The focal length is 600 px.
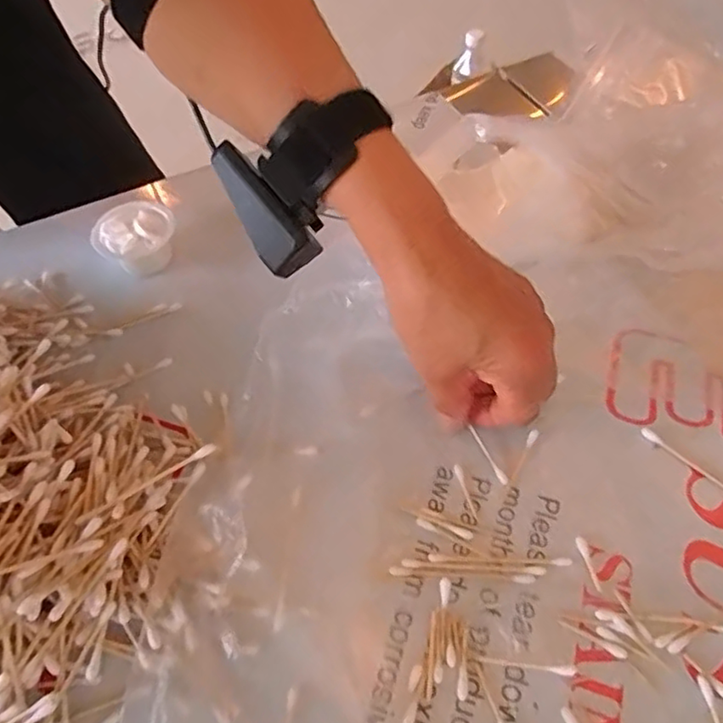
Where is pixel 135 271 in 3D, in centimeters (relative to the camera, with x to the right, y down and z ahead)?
(-15.8, -6.3, 42.8)

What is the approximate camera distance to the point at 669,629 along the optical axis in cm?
28.0

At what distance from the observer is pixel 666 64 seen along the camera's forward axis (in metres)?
0.516

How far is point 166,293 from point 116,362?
6.0 cm

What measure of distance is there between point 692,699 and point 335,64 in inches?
13.17

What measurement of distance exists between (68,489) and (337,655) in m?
0.160

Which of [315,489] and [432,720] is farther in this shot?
[315,489]

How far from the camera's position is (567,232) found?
39.6 cm

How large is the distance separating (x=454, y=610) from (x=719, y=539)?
14.3 centimetres

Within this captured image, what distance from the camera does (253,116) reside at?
0.952ft

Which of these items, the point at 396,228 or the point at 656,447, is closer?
the point at 396,228

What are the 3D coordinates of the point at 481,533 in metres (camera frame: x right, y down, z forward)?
(0.063, 0.090, 0.313)

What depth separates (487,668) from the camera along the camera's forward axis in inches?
10.96

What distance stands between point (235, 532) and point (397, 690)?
104mm

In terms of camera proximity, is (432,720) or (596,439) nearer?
(432,720)

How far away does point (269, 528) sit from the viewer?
12.38 inches

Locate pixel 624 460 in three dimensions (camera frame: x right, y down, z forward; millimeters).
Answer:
(148, 56, 333)

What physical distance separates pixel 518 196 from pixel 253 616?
0.309m

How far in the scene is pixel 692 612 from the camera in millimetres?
285

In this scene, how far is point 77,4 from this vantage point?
462mm

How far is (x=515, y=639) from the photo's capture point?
0.935 feet
